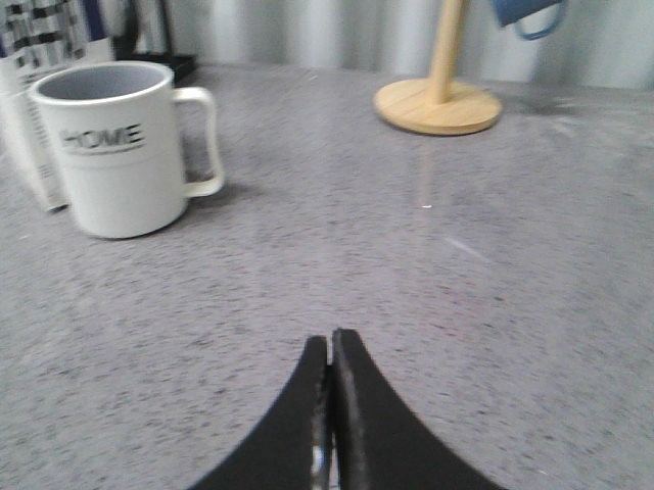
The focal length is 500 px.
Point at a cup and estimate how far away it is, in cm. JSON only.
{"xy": [107, 112], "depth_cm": 27.7}
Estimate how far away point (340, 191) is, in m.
0.387
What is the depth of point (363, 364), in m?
0.096
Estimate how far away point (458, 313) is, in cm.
27.2
